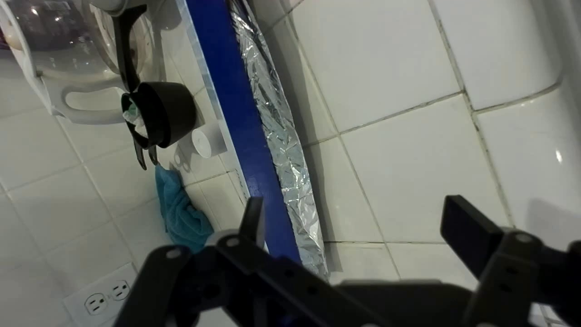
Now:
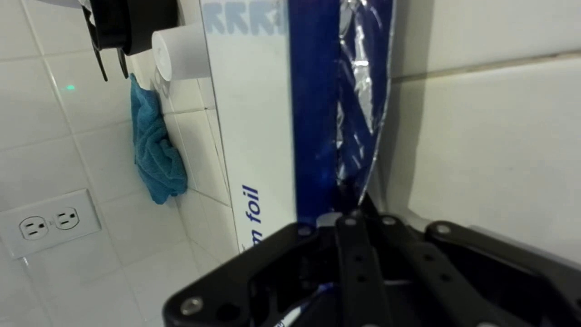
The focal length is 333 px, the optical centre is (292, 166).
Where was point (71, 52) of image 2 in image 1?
[102, 155]
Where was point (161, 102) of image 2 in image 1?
[182, 177]
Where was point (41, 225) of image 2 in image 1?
[101, 300]
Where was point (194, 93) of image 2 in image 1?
[215, 163]
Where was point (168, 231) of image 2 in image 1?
hidden
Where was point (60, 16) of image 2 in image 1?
[90, 130]
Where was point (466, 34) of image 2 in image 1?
[376, 104]
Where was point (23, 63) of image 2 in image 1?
[69, 172]
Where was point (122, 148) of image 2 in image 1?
[153, 222]
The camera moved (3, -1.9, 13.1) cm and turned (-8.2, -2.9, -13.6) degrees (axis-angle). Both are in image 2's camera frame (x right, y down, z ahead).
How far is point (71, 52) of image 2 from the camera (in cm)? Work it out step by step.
Same point in image 1: (102, 155)
Lens distortion: small
Corrected for the turn = (102, 155) rotated by (8.2, 2.9, 13.6) degrees = (133, 65)
Disparity in x = 133 − 71 = 62 px
Pixels from centre = 133 − 292 = -159 px
Depth = (focal length × move right − pixels from centre × move ahead) / disparity = (333 × 3 − (-159) × 13.1) / 62 = (999 − (-2082.9)) / 62 = 3081.9 / 62 = 49.7 cm
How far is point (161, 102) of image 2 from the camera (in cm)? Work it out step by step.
Same point in image 1: (182, 177)
Lens distortion: small
Corrected for the turn = (182, 177) rotated by (8.2, 2.9, 13.6) degrees = (205, 106)
Disparity in x = 205 − 161 = 44 px
Pixels from centre = 205 − 292 = -87 px
Depth = (focal length × move right − pixels from centre × move ahead) / disparity = (333 × 3 − (-87) × 13.1) / 44 = (999 − (-1139.7)) / 44 = 2138.7 / 44 = 48.6 cm
